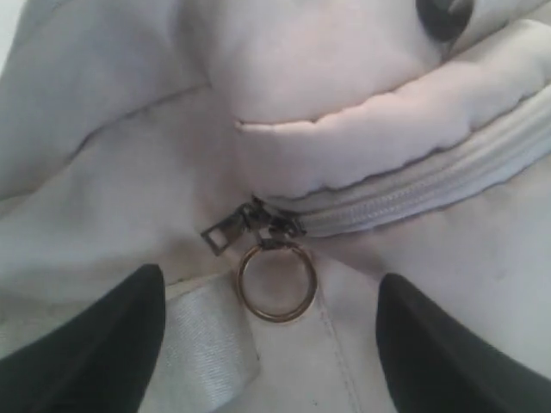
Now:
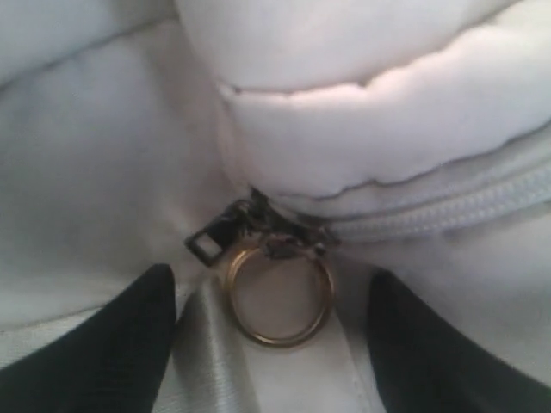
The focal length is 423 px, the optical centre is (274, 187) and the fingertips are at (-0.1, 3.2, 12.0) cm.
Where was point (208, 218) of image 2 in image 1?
[222, 217]
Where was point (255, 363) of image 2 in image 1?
[259, 334]
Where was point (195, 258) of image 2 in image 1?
[209, 248]
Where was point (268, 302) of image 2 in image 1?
[267, 284]
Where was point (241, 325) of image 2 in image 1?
[248, 304]
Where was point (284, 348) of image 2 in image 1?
[280, 322]
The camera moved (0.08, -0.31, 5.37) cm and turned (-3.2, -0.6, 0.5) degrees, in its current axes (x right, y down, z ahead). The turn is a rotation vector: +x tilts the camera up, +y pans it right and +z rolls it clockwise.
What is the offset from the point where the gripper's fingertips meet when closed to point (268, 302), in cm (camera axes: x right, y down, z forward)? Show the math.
In image 1: (267, 284)
Lens distortion: small
Without the rotation = (267, 284) rotated by (3.2, 0.6, -0.5) degrees = (272, 259)
Parallax in y = 259 - 302 = -43 px
Pixels from centre = 259 - 187 = 72 px
Depth = (focal length * move down - pixels from centre * move ahead) / parallax = (423 * (-0.31) - 72 * 5.37) / (-43) = (-131.13 - 386.64) / (-43) = -517.77 / (-43) = 12.0 cm
Right of the camera = (x - centre x) * depth / focal length = (268 - 274) * 12.0 / 423 = -0.2 cm
Down from the camera = (y - centre y) * depth / focal length = (302 - 187) * 12.0 / 423 = 3.3 cm
From the fingertips = (right, down, depth) - fingertips = (-0.2, 3.3, 12.0) - (-0.1, 3.2, 12.0) = (-0.1, 0.1, 0.0) cm
Between the fingers? yes
